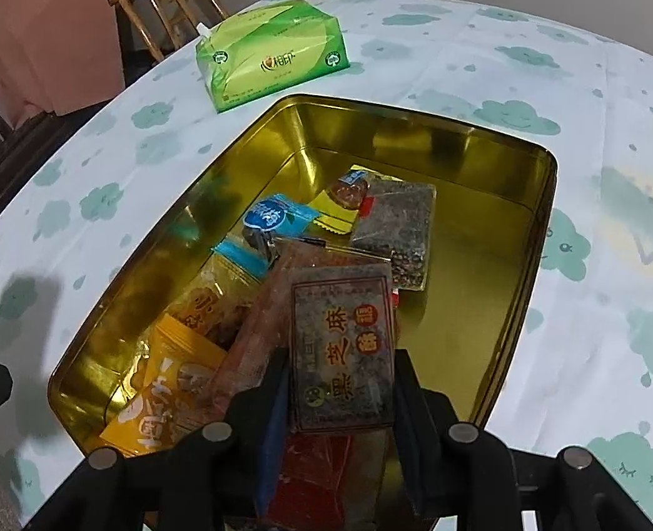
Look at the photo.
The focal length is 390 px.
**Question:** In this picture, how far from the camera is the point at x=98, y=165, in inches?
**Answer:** about 13.2 inches

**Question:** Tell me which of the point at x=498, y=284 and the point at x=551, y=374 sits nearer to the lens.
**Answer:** the point at x=551, y=374

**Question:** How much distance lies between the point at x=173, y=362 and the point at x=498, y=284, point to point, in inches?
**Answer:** about 6.4 inches

